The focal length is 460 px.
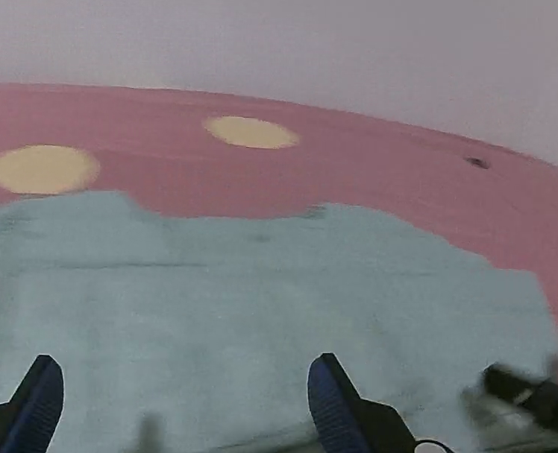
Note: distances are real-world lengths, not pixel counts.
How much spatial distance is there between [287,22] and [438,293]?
500mm

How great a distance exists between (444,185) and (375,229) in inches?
8.95

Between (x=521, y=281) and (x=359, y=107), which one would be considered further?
(x=359, y=107)

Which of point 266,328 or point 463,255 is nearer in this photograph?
point 266,328

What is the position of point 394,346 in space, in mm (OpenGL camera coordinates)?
(72, -71, -270)

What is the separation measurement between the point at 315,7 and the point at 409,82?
0.20 m

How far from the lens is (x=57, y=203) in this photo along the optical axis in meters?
0.31

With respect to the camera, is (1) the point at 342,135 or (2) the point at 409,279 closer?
(2) the point at 409,279

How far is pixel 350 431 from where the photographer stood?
0.295ft

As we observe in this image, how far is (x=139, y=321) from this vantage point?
236mm

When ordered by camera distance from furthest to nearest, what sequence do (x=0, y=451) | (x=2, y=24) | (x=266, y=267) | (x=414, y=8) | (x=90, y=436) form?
(x=414, y=8) → (x=2, y=24) → (x=266, y=267) → (x=90, y=436) → (x=0, y=451)

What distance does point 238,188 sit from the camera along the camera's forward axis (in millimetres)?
430

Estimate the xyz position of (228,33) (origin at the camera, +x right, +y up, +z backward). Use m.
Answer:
(-0.066, 0.292, -0.653)

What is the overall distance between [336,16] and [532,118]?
46.2cm

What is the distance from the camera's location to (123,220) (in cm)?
30.9

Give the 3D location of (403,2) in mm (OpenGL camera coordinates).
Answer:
(218, 363, -675)

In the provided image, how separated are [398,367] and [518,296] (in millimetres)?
159

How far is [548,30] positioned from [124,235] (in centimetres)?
88.0

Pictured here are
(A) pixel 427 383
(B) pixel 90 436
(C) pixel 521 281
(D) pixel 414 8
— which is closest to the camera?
(B) pixel 90 436

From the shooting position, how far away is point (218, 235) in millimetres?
332

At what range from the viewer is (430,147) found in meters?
0.68

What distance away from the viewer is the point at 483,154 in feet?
2.41

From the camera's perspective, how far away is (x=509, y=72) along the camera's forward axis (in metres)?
0.76
